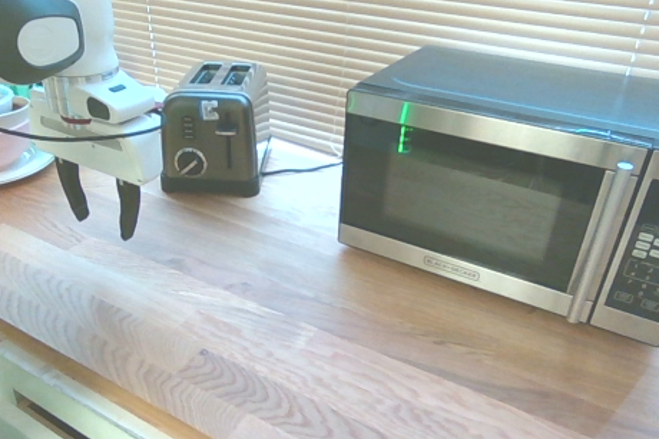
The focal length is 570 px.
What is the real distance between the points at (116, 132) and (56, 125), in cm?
12.0
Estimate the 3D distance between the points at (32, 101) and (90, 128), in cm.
10.2
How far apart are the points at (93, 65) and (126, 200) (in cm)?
16.6
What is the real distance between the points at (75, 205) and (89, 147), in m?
0.12
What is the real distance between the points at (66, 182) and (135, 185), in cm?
11.5
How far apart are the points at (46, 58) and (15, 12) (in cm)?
4.9
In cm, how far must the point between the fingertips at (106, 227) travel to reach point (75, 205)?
5.1
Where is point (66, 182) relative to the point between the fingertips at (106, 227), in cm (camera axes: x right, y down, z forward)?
-4.9, -5.9, -1.5
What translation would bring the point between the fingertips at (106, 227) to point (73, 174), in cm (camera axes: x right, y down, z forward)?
-3.6, -7.0, -2.3
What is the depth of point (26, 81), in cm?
54.9
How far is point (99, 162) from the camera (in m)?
0.69
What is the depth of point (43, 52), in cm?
54.4
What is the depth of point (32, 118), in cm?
71.8
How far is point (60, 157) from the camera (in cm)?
73.4
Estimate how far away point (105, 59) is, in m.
0.63
